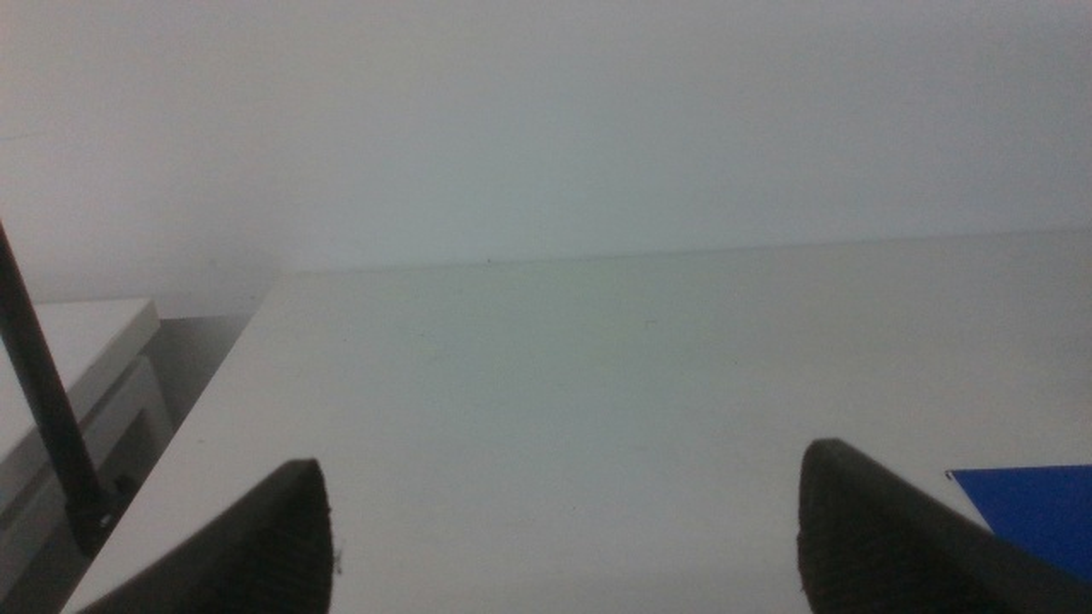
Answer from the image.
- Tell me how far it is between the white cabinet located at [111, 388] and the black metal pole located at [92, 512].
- 5.4 in
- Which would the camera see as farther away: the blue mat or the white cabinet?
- The white cabinet
